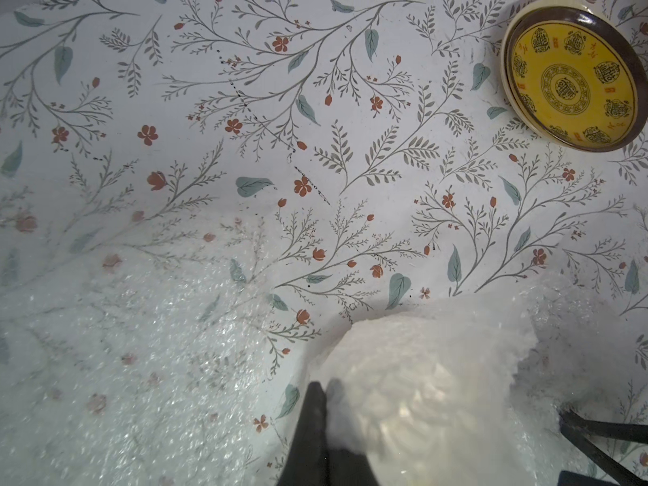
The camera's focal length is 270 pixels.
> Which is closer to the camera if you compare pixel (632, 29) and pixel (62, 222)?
pixel (62, 222)
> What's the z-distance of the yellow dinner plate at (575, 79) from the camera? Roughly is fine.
roughly 0.27 m
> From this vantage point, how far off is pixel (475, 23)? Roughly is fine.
roughly 0.27 m
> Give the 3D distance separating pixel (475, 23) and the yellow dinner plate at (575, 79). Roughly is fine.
roughly 0.12 m
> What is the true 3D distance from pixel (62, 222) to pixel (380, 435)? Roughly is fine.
roughly 0.31 m
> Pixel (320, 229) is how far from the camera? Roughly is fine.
roughly 0.24 m
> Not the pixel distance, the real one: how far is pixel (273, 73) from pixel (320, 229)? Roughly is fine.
roughly 0.14 m
